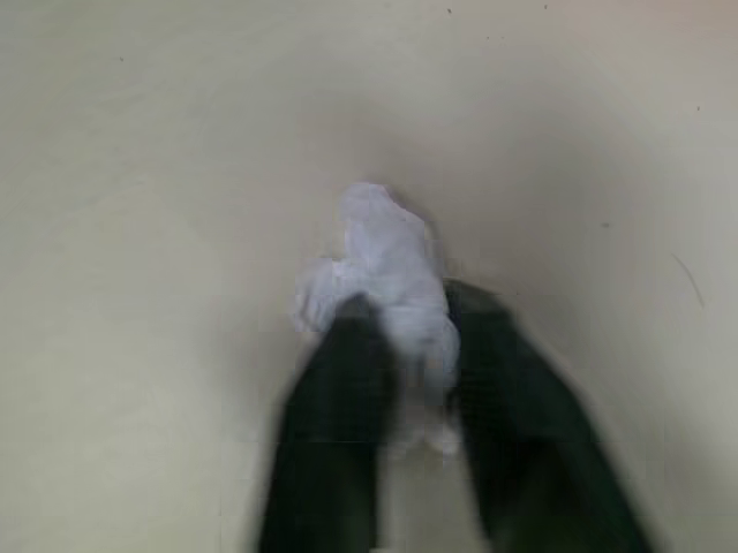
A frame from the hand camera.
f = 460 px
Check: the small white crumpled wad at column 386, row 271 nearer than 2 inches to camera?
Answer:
no
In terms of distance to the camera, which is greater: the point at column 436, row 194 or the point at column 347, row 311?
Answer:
point at column 436, row 194
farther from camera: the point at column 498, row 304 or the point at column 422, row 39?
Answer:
point at column 422, row 39
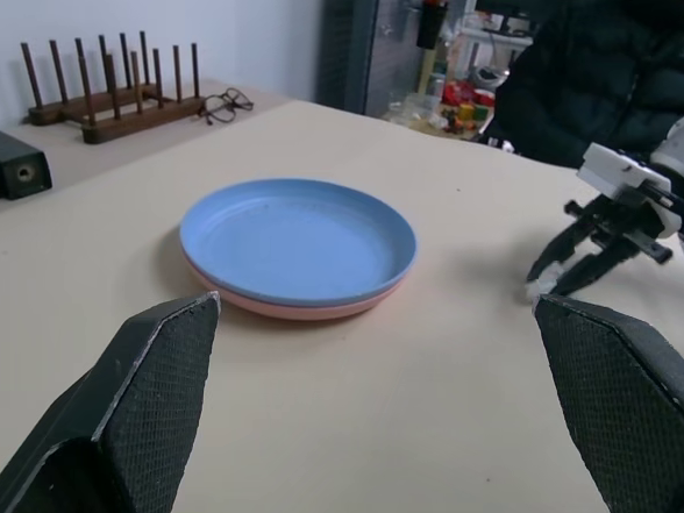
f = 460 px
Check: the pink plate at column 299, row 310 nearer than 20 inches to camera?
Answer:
yes
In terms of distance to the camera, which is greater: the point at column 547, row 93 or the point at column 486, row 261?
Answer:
point at column 547, row 93
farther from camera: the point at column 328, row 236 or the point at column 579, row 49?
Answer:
point at column 579, row 49
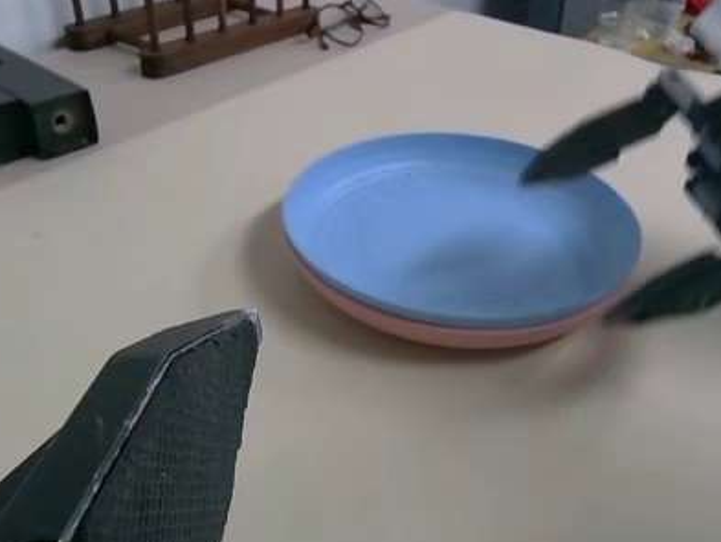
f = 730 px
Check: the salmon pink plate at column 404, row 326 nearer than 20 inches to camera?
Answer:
yes
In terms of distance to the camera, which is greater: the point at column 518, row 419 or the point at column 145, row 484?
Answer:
point at column 518, row 419
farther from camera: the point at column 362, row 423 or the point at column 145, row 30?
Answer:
point at column 145, row 30
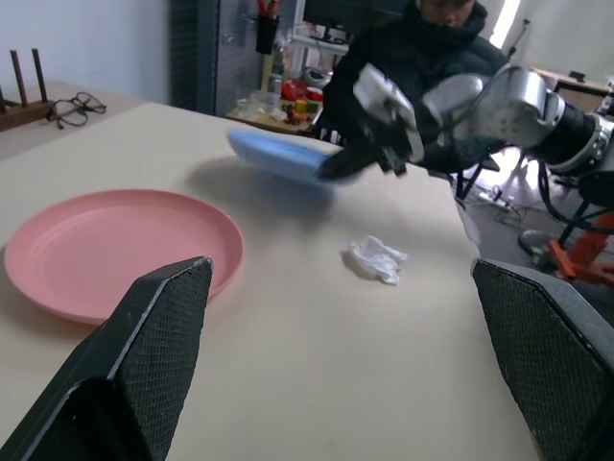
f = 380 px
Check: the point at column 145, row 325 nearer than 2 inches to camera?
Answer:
no
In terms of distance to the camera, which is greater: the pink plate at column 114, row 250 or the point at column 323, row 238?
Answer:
point at column 323, row 238
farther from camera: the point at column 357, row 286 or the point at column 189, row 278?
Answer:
point at column 357, row 286
